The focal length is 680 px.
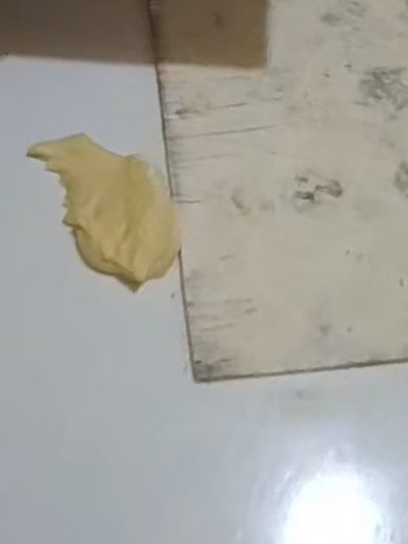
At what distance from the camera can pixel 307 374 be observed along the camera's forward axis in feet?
2.137

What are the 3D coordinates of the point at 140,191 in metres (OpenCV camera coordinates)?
(-0.063, -0.080, 0.671)

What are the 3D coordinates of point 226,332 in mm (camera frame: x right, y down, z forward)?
(20, 52, 647)

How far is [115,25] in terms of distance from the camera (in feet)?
2.837

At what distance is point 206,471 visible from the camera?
0.631 metres

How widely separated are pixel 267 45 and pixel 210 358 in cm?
38.2

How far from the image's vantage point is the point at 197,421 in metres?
0.632

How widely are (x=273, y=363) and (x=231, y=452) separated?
0.270ft

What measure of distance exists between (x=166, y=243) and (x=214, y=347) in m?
0.107

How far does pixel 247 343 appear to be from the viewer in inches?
25.38

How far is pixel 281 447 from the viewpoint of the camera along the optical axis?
64.2 cm

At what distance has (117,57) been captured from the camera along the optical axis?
0.891 meters

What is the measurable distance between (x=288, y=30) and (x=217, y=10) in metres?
0.094

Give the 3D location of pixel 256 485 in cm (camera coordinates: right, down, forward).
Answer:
(4.3, 17.5, 63.1)

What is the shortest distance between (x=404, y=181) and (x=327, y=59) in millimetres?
177

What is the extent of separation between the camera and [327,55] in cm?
78.4

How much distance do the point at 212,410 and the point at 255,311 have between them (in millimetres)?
95

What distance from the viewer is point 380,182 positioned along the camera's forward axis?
2.355 feet
